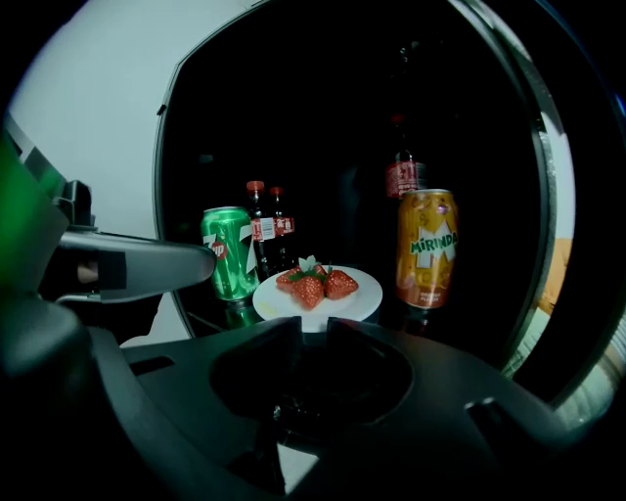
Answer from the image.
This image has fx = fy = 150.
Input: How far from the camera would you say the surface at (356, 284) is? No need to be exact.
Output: 6 inches.
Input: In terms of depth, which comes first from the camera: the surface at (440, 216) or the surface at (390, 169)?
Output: The surface at (440, 216).
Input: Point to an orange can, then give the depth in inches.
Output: (427, 248), 4 inches
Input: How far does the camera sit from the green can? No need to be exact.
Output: 6 inches.
